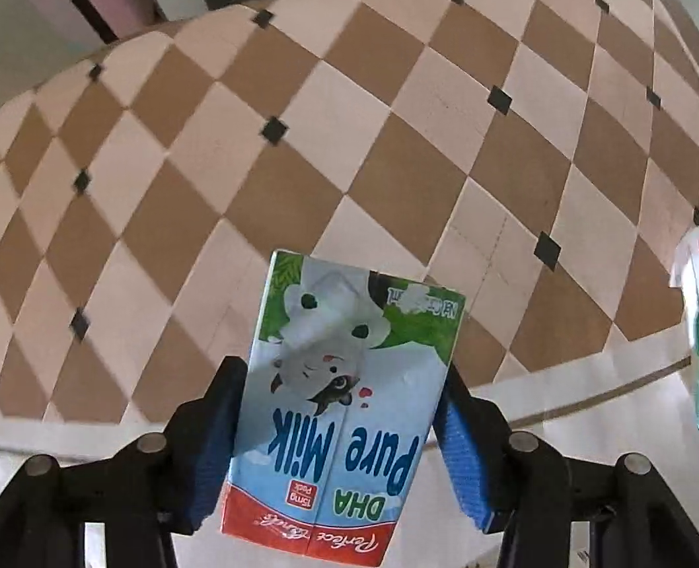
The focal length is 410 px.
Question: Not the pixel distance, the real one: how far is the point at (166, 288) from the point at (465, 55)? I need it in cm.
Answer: 22.7

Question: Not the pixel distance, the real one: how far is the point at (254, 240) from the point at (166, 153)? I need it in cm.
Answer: 8.3

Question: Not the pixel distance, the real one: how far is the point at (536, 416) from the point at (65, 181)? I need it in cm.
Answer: 31.3

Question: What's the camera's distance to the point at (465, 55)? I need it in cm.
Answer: 22.0

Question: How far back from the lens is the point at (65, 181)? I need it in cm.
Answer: 21.6

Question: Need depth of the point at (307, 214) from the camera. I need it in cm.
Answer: 20.2

